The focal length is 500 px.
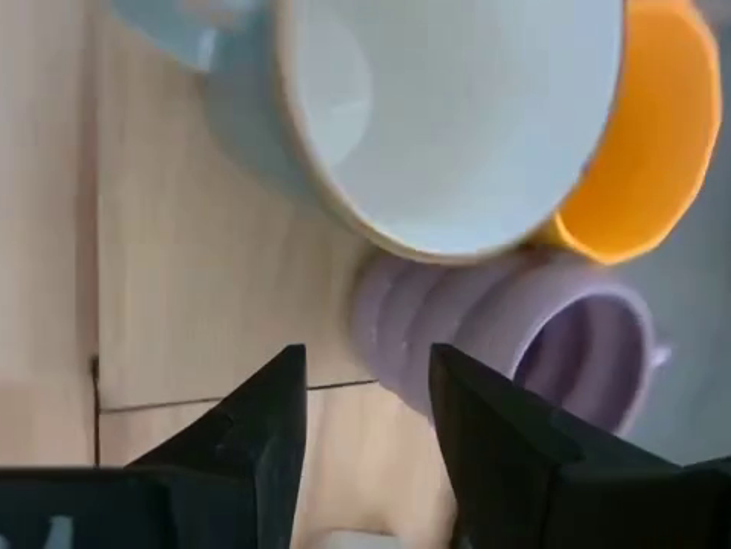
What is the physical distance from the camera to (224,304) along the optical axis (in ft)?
0.726

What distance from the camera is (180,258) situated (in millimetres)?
206

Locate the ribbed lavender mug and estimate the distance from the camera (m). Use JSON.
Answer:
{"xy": [513, 343], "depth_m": 0.170}

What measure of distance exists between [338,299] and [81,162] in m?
0.137

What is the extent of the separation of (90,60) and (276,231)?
0.361ft

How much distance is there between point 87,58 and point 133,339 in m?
0.124

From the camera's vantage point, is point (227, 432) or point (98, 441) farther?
point (98, 441)

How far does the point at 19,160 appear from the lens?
0.204 m

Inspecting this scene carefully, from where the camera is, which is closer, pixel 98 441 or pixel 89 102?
pixel 89 102

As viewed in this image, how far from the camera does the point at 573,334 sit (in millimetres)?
216

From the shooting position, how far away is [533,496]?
0.215 ft

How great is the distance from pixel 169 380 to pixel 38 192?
0.103 metres

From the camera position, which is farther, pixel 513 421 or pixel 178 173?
pixel 178 173

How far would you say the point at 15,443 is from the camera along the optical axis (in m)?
0.231

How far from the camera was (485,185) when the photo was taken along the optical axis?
0.136 meters

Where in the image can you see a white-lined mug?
(437, 107)

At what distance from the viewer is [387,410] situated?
345 millimetres

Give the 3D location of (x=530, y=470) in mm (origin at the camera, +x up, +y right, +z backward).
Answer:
(-26, 21, -66)

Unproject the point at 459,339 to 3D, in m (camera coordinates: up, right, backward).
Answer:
(-0.024, 0.034, -0.184)

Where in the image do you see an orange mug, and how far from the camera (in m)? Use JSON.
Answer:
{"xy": [658, 139], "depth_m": 0.204}
